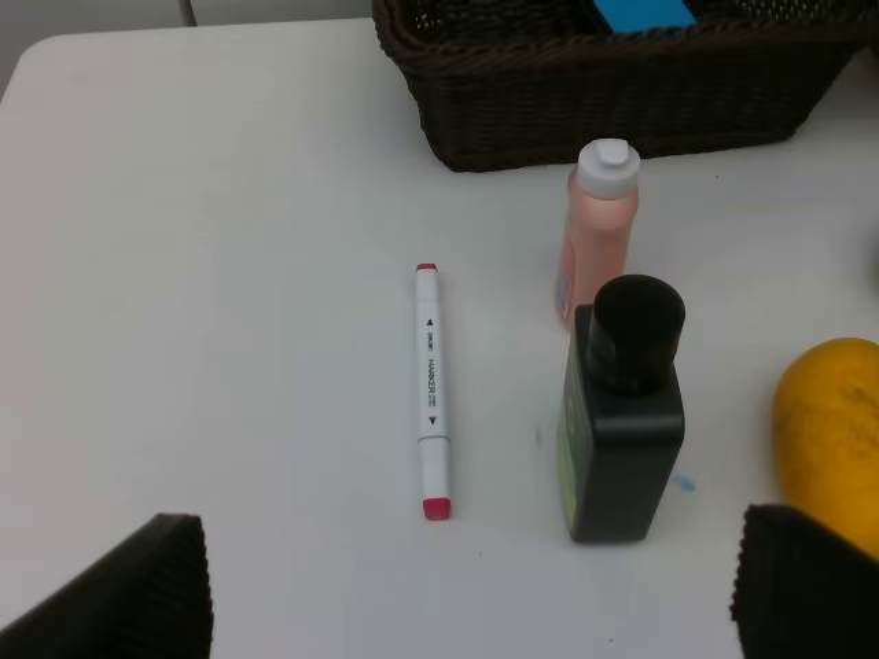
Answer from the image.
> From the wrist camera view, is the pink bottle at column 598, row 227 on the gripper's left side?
No.
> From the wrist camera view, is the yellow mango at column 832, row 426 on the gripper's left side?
No.
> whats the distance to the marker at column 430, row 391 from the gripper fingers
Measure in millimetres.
292 mm.
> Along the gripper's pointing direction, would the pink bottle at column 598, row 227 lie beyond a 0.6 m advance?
No.
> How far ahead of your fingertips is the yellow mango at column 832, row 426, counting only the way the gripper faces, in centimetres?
20.8 cm.
